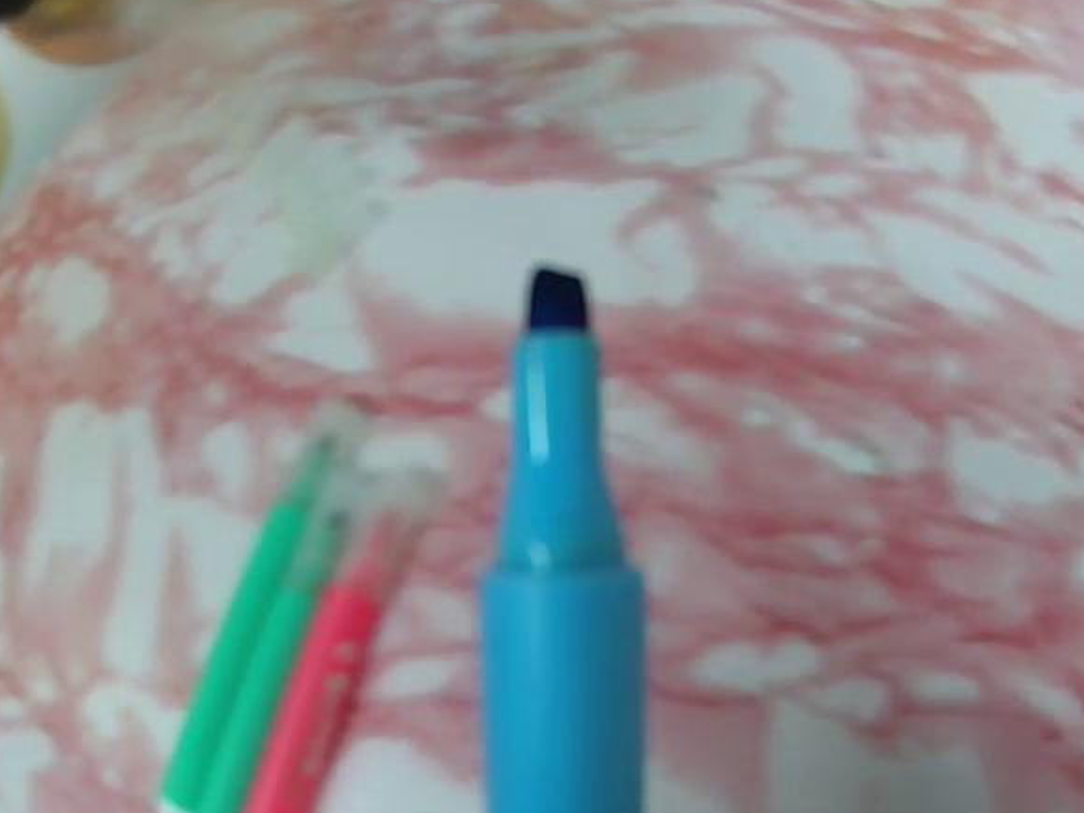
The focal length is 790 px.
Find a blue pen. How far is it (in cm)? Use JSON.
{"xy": [565, 686], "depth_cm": 6.2}
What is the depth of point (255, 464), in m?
0.238
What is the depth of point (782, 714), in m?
0.174
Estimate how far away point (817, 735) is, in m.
0.170
